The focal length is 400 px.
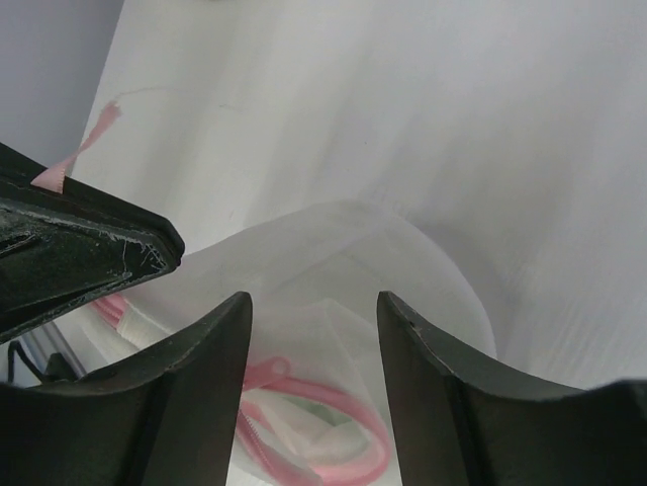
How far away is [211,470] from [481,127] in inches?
8.93

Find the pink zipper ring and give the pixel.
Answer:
(265, 374)

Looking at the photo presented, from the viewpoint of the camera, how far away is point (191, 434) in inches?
3.22

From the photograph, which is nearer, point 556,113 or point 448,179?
point 556,113

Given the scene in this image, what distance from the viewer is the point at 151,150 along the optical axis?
1.479 feet

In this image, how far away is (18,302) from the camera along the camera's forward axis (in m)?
0.117

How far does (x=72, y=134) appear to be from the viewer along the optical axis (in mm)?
613

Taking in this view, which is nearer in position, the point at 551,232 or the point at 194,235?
the point at 551,232

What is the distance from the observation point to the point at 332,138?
30.3 centimetres

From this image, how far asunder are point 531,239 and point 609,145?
60 millimetres

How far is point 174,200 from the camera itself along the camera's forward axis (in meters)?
0.413

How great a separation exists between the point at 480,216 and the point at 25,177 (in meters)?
0.215

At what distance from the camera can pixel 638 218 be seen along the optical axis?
7.49 inches

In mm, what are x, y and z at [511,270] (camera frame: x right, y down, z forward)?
(105, 14, 221)

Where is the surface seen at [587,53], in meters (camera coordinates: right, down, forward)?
(0.142, -0.103, 0.210)

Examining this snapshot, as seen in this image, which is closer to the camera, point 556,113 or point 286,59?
point 556,113

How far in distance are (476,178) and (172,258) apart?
0.189 metres

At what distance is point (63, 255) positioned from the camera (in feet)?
0.357
